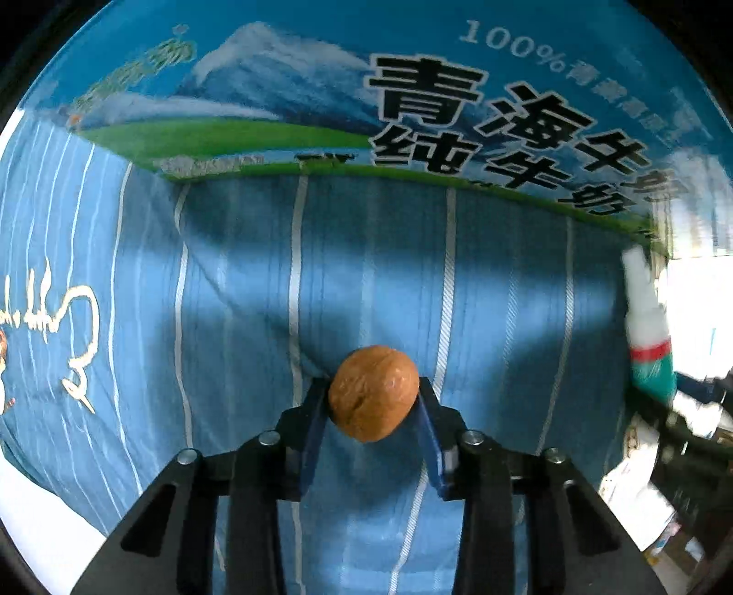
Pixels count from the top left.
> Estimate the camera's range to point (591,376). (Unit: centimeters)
Around 10.7 cm.
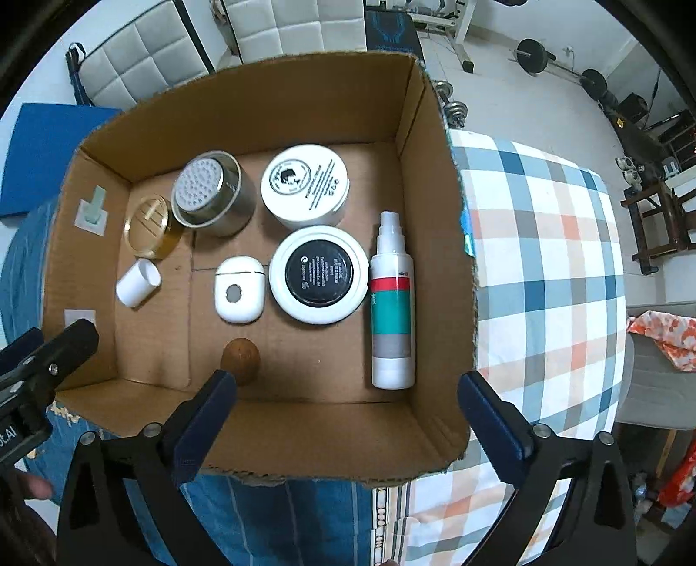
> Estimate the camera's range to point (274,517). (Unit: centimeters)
Around 20.3 cm.
